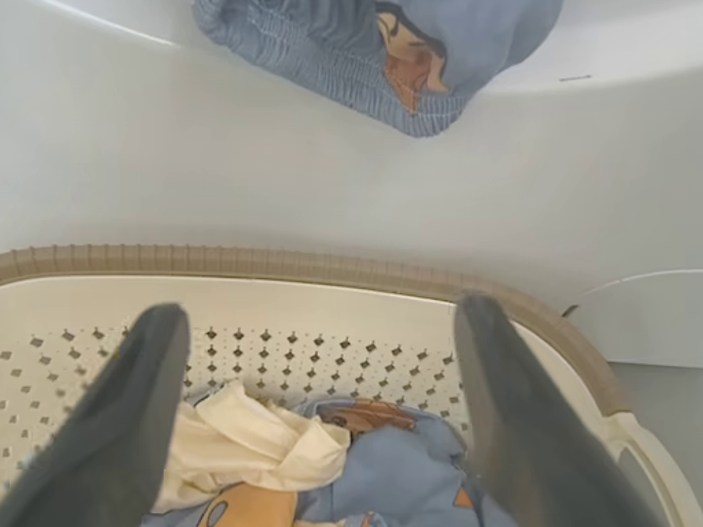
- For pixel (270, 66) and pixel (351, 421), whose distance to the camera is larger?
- pixel (351, 421)
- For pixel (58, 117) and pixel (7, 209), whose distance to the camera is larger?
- pixel (7, 209)
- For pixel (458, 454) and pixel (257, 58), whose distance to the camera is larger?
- pixel (458, 454)
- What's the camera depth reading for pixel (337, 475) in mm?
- 326 millimeters
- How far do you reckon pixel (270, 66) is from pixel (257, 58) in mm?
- 6 millimeters
